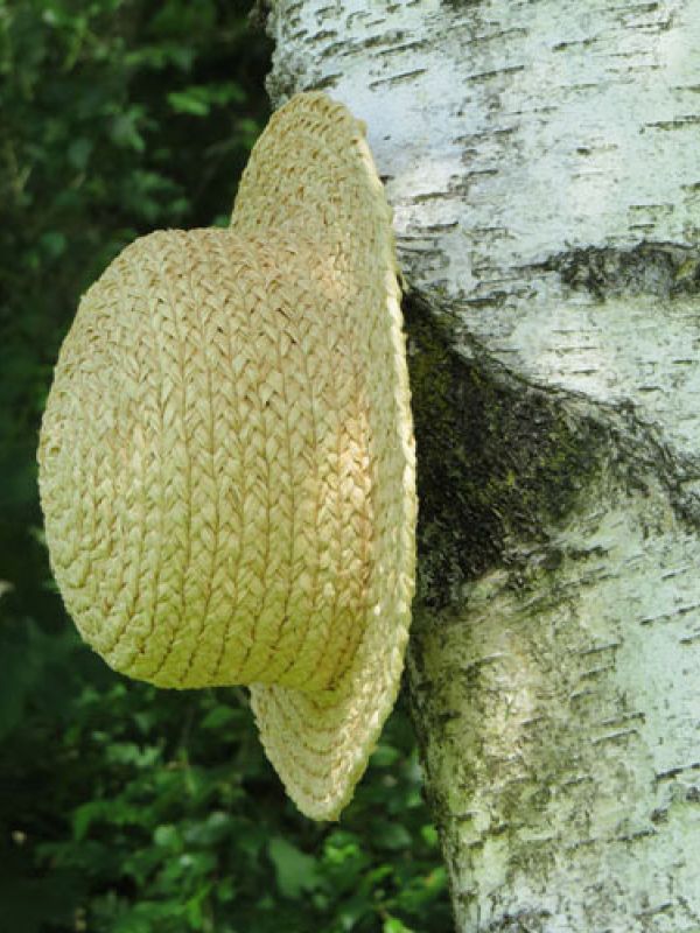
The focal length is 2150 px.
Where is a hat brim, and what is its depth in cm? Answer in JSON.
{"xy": [359, 251], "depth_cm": 87.6}
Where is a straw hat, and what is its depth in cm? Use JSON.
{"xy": [249, 455], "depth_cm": 87.3}
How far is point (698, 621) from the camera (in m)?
0.802
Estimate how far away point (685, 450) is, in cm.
81.8
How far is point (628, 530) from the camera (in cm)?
81.6
